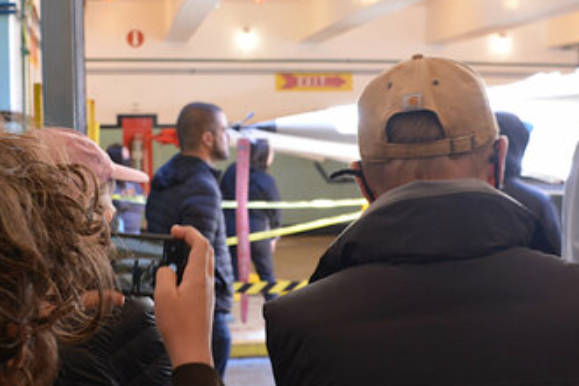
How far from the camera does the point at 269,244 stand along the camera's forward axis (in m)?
7.43

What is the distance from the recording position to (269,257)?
24.3ft

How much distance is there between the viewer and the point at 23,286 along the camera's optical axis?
80 centimetres

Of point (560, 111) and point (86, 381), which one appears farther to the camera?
point (560, 111)

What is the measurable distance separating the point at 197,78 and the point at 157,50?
1.04 metres

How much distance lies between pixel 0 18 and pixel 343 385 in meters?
6.52

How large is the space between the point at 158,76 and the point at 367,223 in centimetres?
1644

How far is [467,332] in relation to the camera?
1.24 metres

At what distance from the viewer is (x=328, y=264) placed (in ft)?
4.67

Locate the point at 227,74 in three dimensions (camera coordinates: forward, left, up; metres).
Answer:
(17.60, 1.37, 2.58)

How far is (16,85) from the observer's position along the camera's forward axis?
23.9ft

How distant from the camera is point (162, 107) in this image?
17.3 meters

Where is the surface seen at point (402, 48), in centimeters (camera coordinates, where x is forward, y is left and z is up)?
(1809, -252, 322)

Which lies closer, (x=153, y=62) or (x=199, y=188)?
(x=199, y=188)

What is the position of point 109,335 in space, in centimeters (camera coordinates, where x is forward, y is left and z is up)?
(147, 34, -27)

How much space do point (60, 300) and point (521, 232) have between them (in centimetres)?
80

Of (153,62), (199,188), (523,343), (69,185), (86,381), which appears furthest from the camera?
(153,62)

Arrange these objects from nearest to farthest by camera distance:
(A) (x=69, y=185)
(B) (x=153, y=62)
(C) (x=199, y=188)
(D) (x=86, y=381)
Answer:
(A) (x=69, y=185) → (D) (x=86, y=381) → (C) (x=199, y=188) → (B) (x=153, y=62)

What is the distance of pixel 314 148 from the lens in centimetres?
829

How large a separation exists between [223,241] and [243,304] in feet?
8.49

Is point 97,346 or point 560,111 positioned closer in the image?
point 97,346

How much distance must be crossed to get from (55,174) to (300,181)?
17.1m

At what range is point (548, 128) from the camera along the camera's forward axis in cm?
695
